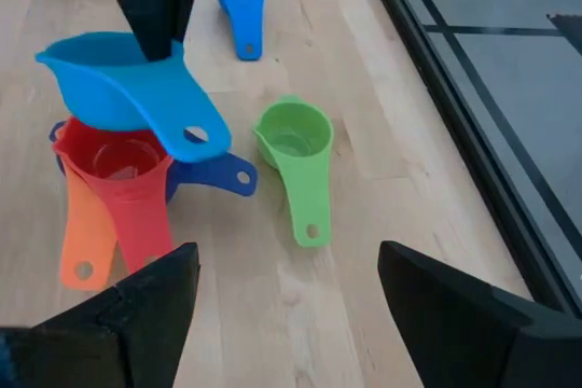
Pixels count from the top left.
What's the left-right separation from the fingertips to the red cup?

Measured sideways from the fingers, the position of the red cup is 111 millimeters left.

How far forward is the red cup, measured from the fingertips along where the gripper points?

The approach depth from the fingertips to the red cup is about 162 millimeters.

